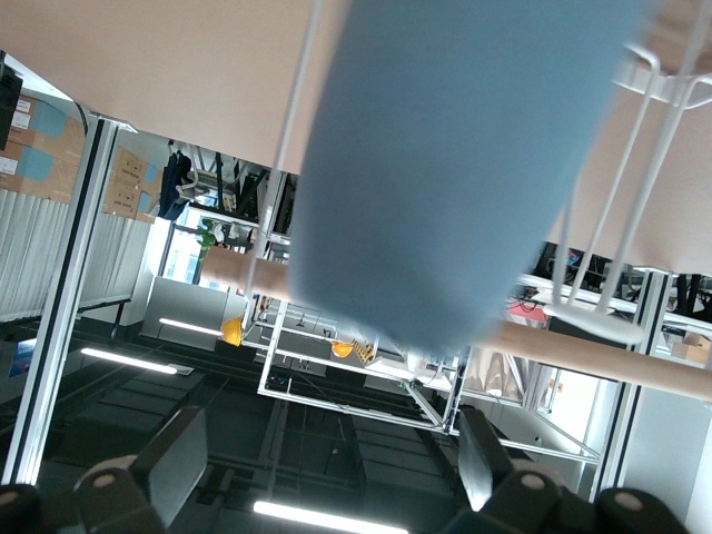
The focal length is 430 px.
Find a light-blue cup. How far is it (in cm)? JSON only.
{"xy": [467, 168], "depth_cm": 11.9}
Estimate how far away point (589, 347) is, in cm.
17.9
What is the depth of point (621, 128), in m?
0.34
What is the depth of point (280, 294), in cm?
16.1
